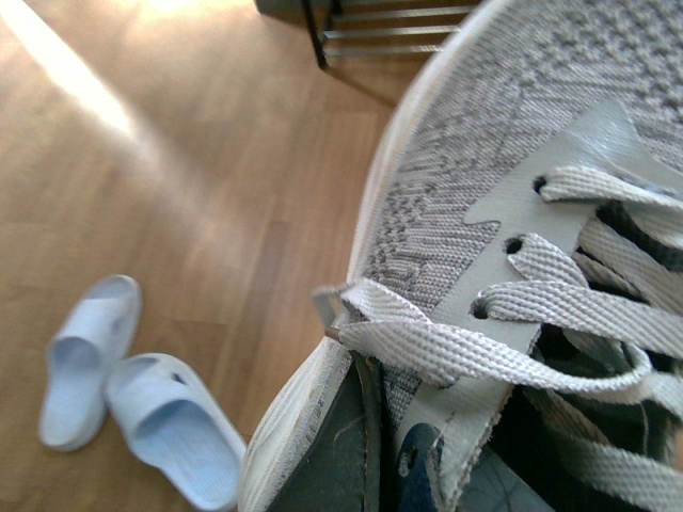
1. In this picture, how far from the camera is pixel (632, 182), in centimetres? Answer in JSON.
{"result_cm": 7.9}
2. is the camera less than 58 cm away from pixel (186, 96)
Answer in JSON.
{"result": false}
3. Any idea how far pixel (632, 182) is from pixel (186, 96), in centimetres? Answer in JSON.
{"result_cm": 92.4}
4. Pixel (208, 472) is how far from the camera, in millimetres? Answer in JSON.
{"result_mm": 473}
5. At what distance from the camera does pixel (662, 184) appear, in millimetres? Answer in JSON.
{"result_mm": 78}
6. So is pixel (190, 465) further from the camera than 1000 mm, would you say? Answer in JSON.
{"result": false}
